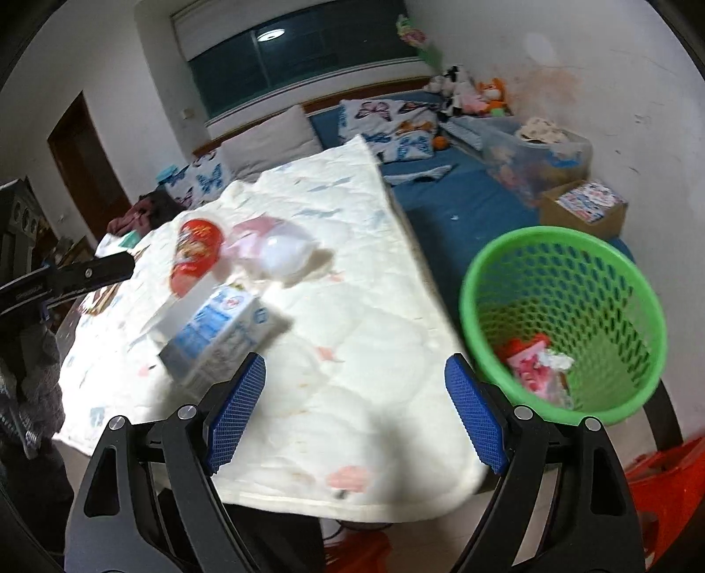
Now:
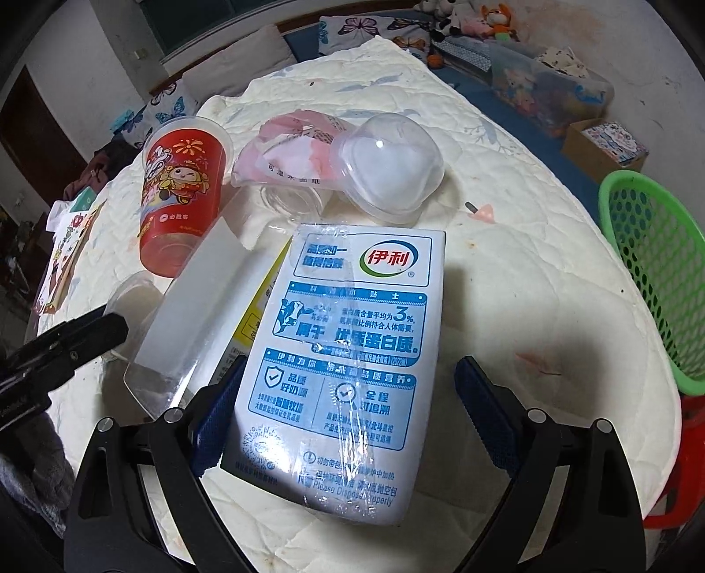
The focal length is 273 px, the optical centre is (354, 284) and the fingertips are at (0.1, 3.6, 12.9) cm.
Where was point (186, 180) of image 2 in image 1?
[198, 249]
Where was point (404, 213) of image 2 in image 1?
[289, 276]
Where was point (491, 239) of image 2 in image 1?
[329, 291]
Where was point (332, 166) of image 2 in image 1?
[258, 251]
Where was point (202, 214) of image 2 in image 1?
[203, 268]
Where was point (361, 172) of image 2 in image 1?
[268, 256]
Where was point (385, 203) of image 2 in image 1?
[279, 272]
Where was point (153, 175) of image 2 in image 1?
[181, 243]
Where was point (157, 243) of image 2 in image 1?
[178, 280]
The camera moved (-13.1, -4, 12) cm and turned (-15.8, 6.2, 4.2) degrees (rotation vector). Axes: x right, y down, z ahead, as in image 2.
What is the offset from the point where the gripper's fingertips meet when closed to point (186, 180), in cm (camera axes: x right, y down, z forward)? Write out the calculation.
Same point in image 1: (198, 249)
Lens distortion: too large to triangulate
Depth: about 14.9 cm
Right of the camera: about -11.4 cm
Down from the camera: about -7.1 cm
Offset = (right, down, depth) - fingertips = (-11.4, -7.1, 14.9) - (0.1, 3.6, 12.9) = (-11.5, -10.7, 2.0) cm
If I closed now, would that point be between the fingertips? no
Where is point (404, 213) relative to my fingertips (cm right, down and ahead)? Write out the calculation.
Same point in image 1: (289, 276)
Lens distortion: small
With the camera's turn undone = (289, 276) rotated by (15.8, -6.2, -4.2) degrees = (249, 203)
Disparity in x = 249 - 404 = -155 px
Pixels from centre = 249 - 354 = -105 px
Depth = (focal length * move right - pixels from centre * move ahead) / disparity = (273 * (-13.1) - (-105) * 12) / (-155) = (-3576.3 - (-1260)) / (-155) = -2316.3 / (-155) = 14.9 cm
Right of the camera: about 2.9 cm
Down from the camera: about -4.1 cm
Offset = (right, down, depth) - fingertips = (2.9, -4.1, 14.9) - (0.1, 3.6, 12.9) = (2.8, -7.7, 2.0) cm
If I closed now, would that point be between the fingertips? no
